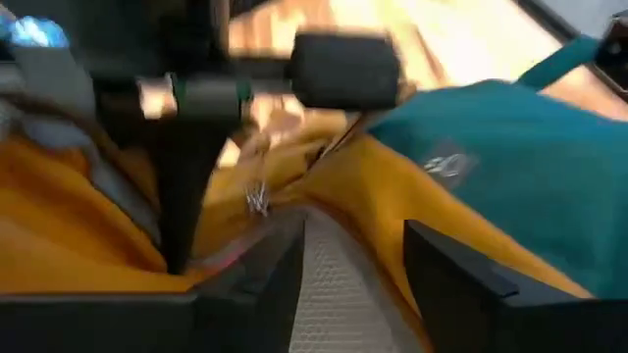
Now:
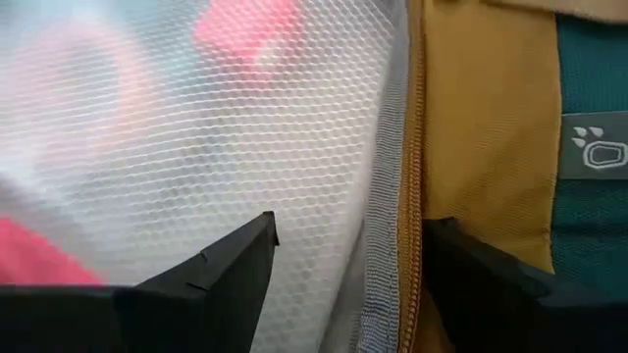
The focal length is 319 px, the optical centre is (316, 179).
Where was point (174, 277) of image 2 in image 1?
on the gripper
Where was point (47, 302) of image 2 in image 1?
on the gripper
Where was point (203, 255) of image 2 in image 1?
on the gripper
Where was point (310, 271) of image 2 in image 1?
out of view
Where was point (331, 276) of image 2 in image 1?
out of view
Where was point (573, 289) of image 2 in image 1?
on the gripper
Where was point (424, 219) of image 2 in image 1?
on the gripper
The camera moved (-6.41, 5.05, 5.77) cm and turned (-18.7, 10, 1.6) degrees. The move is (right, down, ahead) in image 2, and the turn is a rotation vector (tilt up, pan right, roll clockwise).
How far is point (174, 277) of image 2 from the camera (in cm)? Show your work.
Same point in image 1: it moves with the camera, so can't triangulate
Depth by eye ≈ 6.3 cm
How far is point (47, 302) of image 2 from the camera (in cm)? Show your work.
Same point in image 1: it moves with the camera, so can't triangulate
Depth by eye ≈ 3.4 cm
